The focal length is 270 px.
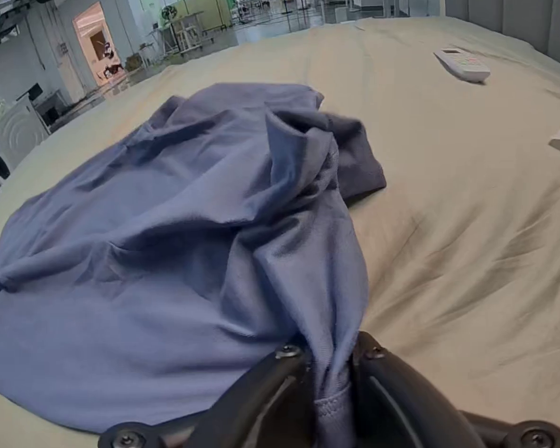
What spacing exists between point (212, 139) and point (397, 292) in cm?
19.9

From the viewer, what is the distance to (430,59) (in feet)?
1.04

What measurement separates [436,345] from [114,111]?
2.650 feet

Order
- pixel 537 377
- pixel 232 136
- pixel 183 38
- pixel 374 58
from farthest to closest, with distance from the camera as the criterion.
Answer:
pixel 183 38
pixel 374 58
pixel 232 136
pixel 537 377

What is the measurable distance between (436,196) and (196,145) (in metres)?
0.21

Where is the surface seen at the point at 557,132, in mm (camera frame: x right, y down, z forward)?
(266, -92, 154)

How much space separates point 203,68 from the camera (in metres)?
0.60

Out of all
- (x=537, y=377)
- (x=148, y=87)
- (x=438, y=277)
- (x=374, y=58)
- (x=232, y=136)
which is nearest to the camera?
(x=537, y=377)

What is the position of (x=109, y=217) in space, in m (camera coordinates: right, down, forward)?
(-0.159, -0.005, 0.222)

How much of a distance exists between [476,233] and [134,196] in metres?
0.27

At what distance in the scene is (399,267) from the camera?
5.18 inches

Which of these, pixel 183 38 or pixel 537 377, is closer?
pixel 537 377

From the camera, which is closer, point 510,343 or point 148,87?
point 510,343

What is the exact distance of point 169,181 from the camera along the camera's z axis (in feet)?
0.74

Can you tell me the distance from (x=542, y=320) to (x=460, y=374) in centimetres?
5.4

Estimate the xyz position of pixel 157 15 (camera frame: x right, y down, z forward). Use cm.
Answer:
(-307.7, -464.4, 462.1)

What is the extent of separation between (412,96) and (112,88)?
254.37 inches

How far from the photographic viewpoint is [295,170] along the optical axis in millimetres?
125

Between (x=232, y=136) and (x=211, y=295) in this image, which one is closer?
(x=211, y=295)

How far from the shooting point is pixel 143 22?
4677 mm

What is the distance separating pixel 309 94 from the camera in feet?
0.86

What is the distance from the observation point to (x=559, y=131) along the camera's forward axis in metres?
0.15

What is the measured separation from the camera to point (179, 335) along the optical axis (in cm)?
12.9
